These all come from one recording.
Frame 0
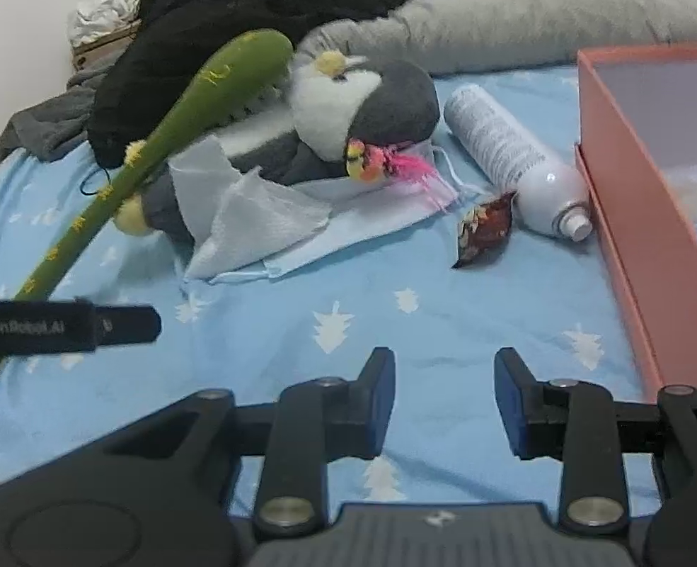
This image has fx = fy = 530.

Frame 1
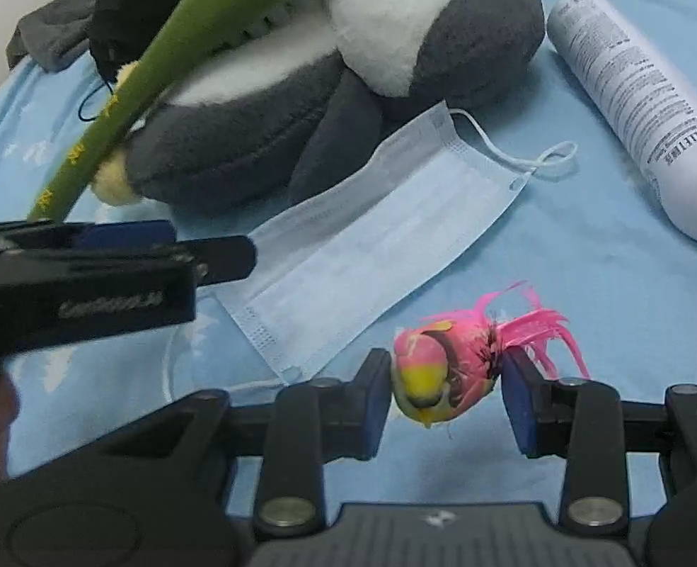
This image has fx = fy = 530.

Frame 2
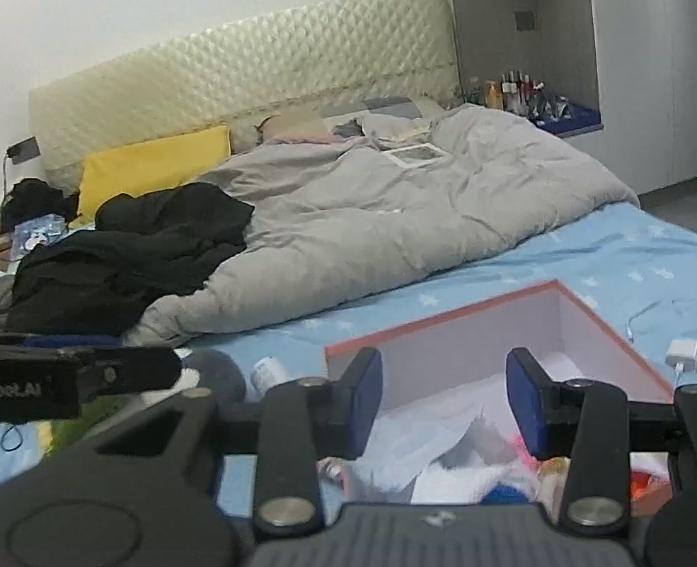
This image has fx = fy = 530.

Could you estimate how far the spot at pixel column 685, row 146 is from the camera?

1947 millimetres from the camera.

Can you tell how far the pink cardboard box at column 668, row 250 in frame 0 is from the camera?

The pink cardboard box at column 668, row 250 in frame 0 sits about 204 millimetres away.

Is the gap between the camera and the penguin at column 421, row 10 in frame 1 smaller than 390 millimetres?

yes

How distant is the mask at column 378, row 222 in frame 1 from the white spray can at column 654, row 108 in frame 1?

Approximately 171 millimetres.

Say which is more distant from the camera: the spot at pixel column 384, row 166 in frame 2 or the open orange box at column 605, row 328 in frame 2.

The spot at pixel column 384, row 166 in frame 2, it's more distant.

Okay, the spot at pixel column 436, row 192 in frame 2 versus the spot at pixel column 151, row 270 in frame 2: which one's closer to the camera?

That's the spot at pixel column 151, row 270 in frame 2.

